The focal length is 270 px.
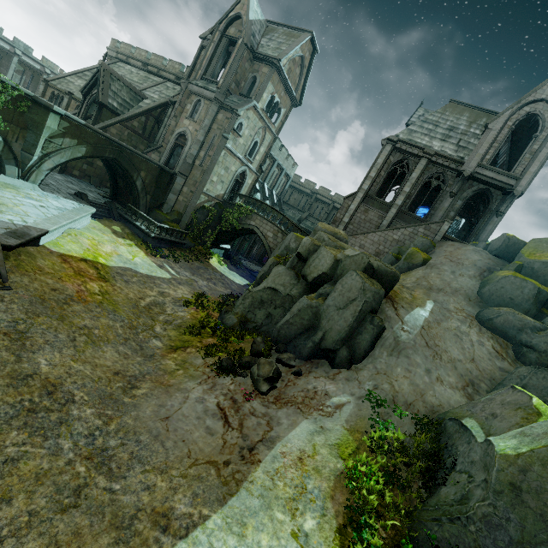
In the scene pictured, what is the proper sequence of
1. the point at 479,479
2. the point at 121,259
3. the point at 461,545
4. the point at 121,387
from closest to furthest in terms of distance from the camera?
the point at 461,545, the point at 479,479, the point at 121,387, the point at 121,259

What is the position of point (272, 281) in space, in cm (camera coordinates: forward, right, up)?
(1539, -7, -41)

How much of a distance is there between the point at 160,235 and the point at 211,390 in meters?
16.0

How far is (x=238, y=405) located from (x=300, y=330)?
4267 millimetres

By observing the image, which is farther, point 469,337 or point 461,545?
point 469,337

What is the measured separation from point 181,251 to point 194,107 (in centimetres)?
1374

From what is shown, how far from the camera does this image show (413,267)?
18.3 meters

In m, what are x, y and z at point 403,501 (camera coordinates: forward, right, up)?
(6.88, 3.26, -5.71)

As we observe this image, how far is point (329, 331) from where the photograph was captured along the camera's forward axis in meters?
11.0

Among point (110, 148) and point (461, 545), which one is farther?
point (110, 148)

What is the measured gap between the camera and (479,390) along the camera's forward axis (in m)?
10.6

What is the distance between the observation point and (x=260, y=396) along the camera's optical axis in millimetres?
9312

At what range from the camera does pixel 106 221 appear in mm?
21031

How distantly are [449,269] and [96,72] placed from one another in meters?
33.2

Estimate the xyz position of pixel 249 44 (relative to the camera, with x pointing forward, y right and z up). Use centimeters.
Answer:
(2400, -214, 2006)

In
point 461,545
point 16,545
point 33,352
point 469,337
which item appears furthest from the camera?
point 469,337

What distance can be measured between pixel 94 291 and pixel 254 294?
24.8 ft

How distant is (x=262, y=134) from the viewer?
2855 centimetres

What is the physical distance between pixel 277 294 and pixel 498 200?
20934mm

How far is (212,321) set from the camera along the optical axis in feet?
44.6

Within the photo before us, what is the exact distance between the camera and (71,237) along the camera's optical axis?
15055 millimetres

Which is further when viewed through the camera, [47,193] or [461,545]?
[47,193]

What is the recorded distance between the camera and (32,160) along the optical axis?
52.3 ft
